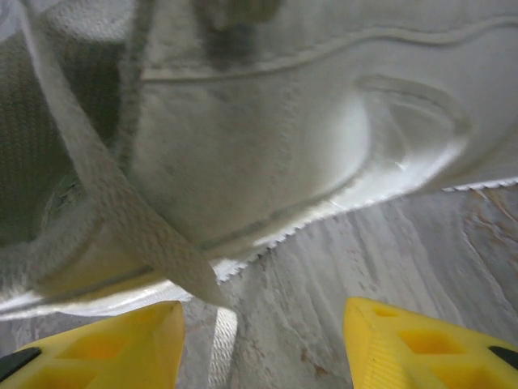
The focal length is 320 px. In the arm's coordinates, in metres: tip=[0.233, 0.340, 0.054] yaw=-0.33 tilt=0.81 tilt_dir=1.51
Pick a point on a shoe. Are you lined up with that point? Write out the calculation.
Shoe: at (252, 131)
Where the gripper would land, going straight down: (287, 311)
Error right in the image ≈ 0.013 m, after correcting for the viewing angle (in raw pixels, the point is left of the landing spot)
Error up in the image ≈ 0.029 m
Image right, in the arm's axes = (cos(yaw), sin(yaw)) = (cos(-0.33), sin(-0.33)) = (0.946, -0.324)
Image up, in the arm's axes = (-sin(yaw), cos(yaw)) = (0.324, 0.946)
Move = error right × image right + error up × image up = 0.013 × (0.946, -0.324) + 0.029 × (0.324, 0.946) = (0.022, 0.023) m
New position = tip + move = (0.233, 0.340) + (0.022, 0.023) = (0.255, 0.363) m
Length of the move = √(0.022² + 0.023²) = 0.032 m
Lined up (within 0.02 m)? 0.032 ≥ 0.02, so no
